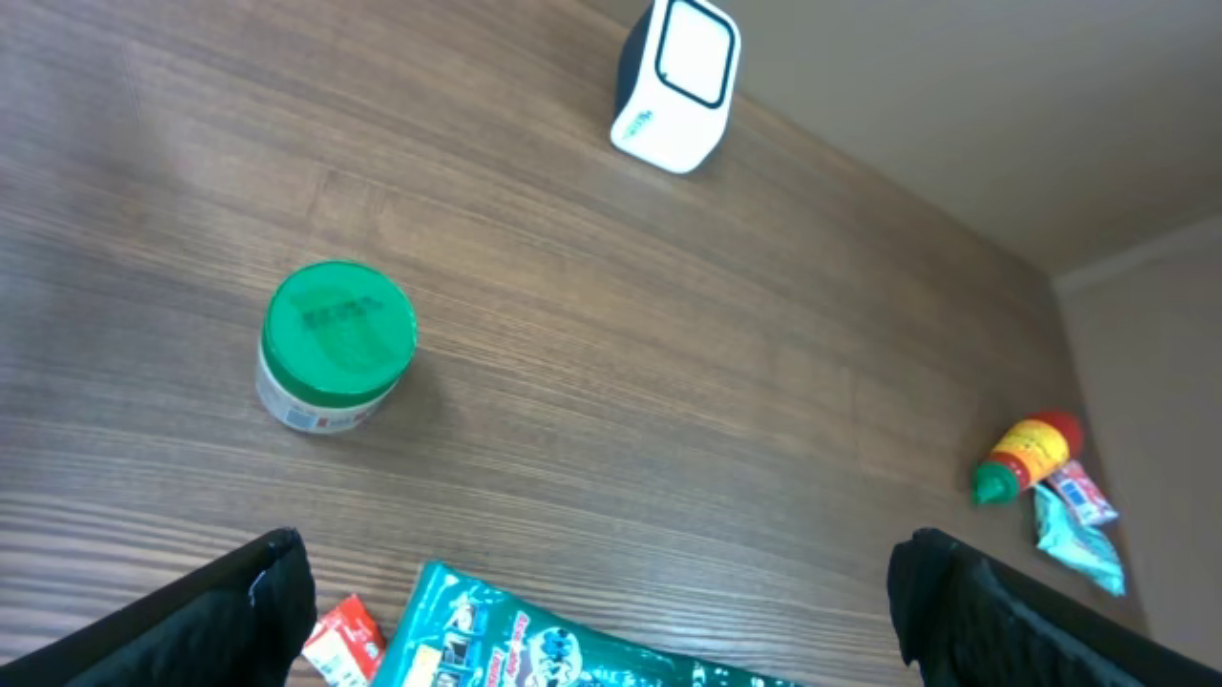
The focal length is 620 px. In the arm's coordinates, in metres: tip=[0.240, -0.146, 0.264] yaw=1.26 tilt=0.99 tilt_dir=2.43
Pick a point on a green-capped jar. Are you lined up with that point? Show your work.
Green-capped jar: pixel (337, 344)
Going straight down, the gripper lands at: (329, 603)
Error right in the image ~ -0.028 m
Error up in the image ~ 0.106 m
Image right, in the arm's axes = (cos(yaw), sin(yaw)) = (cos(1.26), sin(1.26)) = (0.306, 0.952)
Image up, in the arm's axes = (-sin(yaw), cos(yaw)) = (-0.952, 0.306)
Move = error right * image right + error up * image up = -0.028 * (0.306, 0.952) + 0.106 * (-0.952, 0.306) = (-0.109, 0.006) m
New position = tip + move = (0.240, -0.146) + (-0.109, 0.006) = (0.131, -0.140) m
Distance to move = sqrt((-0.109)**2 + 0.006**2) = 0.109 m
Lined up (within 0.02 m)? 0.109 >= 0.02, so no
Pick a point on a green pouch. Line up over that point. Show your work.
Green pouch: pixel (478, 640)
Going straight down, the gripper lands at: (329, 603)
Error right in the image ~ 0.074 m
Error up in the image ~ -0.016 m
Image right, in the arm's axes = (cos(yaw), sin(yaw)) = (cos(1.26), sin(1.26)) = (0.306, 0.952)
Image up, in the arm's axes = (-sin(yaw), cos(yaw)) = (-0.952, 0.306)
Move = error right * image right + error up * image up = 0.074 * (0.306, 0.952) + (-0.016) * (-0.952, 0.306) = (0.038, 0.066) m
New position = tip + move = (0.240, -0.146) + (0.038, 0.066) = (0.278, -0.080) m
Distance to move = sqrt(0.038**2 + 0.066**2) = 0.076 m
Already lined up (within 0.02 m)? 0.076 >= 0.02, so no
